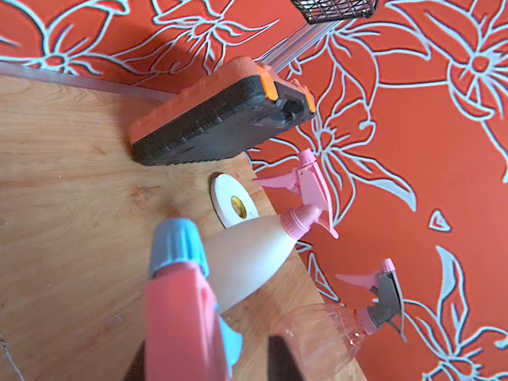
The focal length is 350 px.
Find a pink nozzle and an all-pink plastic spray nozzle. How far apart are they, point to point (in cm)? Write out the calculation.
Pink nozzle: pixel (296, 220), depth ≈ 36.7 cm
All-pink plastic spray nozzle: pixel (303, 181), depth ≈ 36.3 cm
Gap across the image ≈ 3.9 cm
Depth gap = 36.7 - 36.3 = 0.4 cm
Total distance = √(gap across the image² + depth gap²) = √(3.9² + 0.4²) = 3.9 cm
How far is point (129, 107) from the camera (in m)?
0.508
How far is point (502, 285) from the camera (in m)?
0.623
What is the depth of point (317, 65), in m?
0.763
